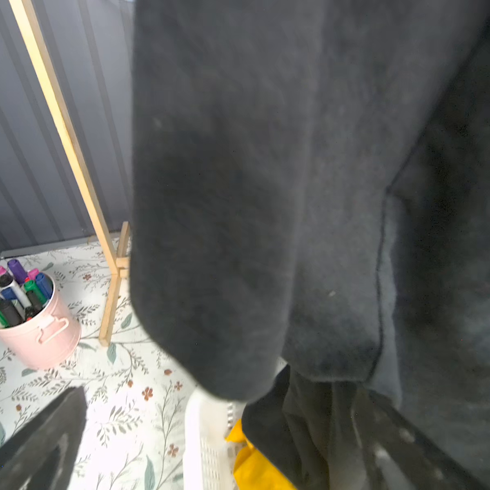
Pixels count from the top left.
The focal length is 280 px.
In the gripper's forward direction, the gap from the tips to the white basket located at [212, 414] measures 136 millimetres.
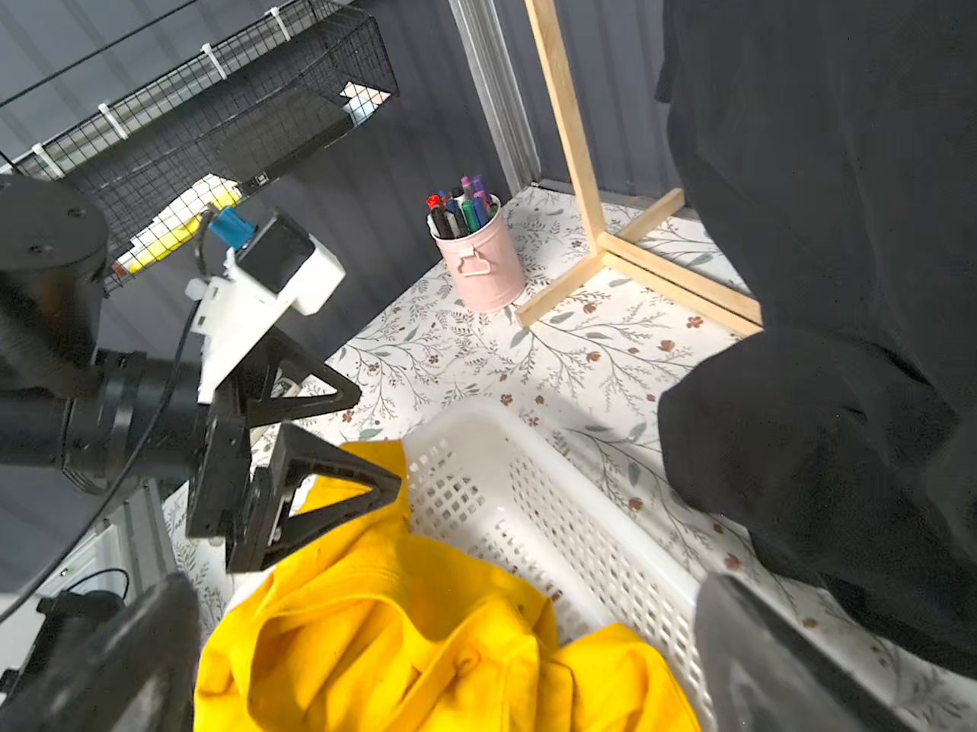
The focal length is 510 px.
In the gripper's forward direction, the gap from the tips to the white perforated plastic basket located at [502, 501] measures 281 millimetres.
